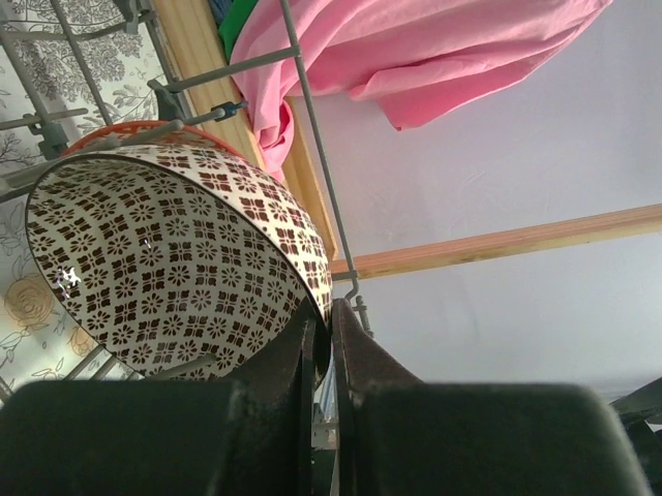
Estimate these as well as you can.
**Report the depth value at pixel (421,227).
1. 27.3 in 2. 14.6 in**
1

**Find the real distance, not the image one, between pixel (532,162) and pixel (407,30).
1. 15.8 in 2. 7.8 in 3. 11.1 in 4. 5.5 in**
3

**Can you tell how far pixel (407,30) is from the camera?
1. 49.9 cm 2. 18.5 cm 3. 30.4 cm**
1

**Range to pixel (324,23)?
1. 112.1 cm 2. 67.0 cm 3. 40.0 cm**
3

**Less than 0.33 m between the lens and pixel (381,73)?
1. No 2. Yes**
1

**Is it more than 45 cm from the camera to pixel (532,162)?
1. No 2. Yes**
2

